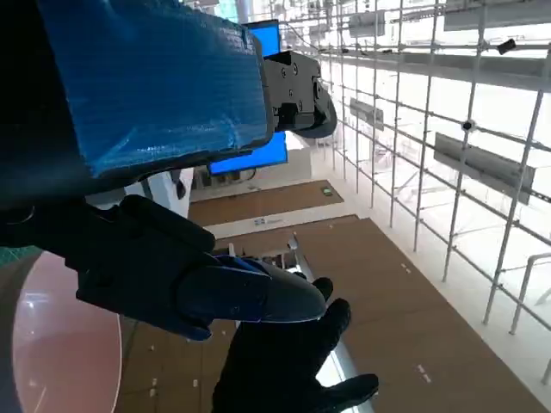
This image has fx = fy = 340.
The estimated depth of the spot at pixel (507, 247) from the camera is 2.9 m.
The spot at pixel (418, 311) is at a depth of 2.8 m.
The segment joining the spot at pixel (509, 95) and the spot at pixel (418, 311) has a length of 1.8 m.
The spot at pixel (268, 38) lies at roughly 1.2 m from the camera.
Measured from the camera, the spot at pixel (509, 95) is 2.5 m away.
Of the pair the spot at pixel (464, 380) and the spot at pixel (505, 331), the one farther out is the spot at pixel (505, 331).
The spot at pixel (157, 342) appears at a camera distance of 2.7 m.
